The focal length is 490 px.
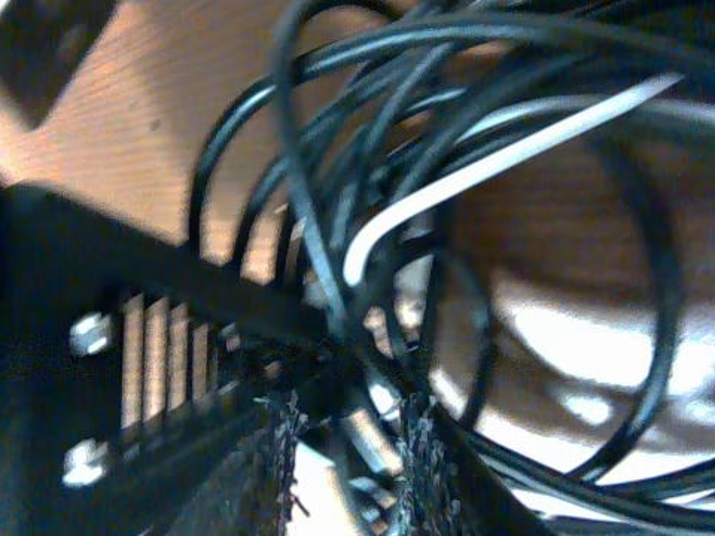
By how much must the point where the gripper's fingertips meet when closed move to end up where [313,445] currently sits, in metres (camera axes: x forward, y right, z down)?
(0.019, -0.007, 0.007)

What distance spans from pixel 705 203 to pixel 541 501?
68 millimetres

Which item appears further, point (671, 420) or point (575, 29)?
point (671, 420)

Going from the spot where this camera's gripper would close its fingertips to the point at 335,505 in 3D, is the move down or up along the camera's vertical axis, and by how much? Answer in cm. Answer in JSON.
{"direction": "down", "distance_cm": 5.5}

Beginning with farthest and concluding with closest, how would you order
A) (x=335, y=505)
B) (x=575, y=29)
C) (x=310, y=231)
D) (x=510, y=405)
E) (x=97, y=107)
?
(x=97, y=107) > (x=335, y=505) > (x=510, y=405) > (x=310, y=231) > (x=575, y=29)

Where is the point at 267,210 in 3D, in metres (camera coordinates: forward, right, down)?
(0.158, -0.030, -0.019)

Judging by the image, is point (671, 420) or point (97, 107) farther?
point (97, 107)

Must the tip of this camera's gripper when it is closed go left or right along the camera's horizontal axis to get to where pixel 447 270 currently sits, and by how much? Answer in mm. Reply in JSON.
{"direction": "right", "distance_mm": 27}

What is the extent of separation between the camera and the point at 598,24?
0.268ft

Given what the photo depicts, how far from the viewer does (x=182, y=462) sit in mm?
86

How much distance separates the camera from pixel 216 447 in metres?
0.091

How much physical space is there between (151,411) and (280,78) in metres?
0.069

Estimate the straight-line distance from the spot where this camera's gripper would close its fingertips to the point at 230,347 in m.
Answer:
0.029

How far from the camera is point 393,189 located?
0.105 m

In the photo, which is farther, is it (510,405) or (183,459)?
(510,405)

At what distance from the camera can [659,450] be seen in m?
0.107

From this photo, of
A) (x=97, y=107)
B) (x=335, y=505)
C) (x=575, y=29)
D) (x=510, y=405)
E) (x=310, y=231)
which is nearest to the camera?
(x=575, y=29)

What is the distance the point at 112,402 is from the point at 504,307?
87 mm

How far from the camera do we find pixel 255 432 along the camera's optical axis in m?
0.083

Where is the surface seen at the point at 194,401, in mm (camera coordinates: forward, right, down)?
(92, -31, 26)

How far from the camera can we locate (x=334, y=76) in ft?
0.422

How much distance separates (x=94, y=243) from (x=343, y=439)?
0.232 feet

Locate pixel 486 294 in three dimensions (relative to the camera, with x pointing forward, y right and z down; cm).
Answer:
(12.1, 3.2, 0.6)

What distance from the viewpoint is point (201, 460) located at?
0.291 feet

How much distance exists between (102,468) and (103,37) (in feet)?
0.581

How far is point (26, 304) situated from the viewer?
0.223 ft

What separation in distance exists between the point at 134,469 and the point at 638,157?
0.108 m
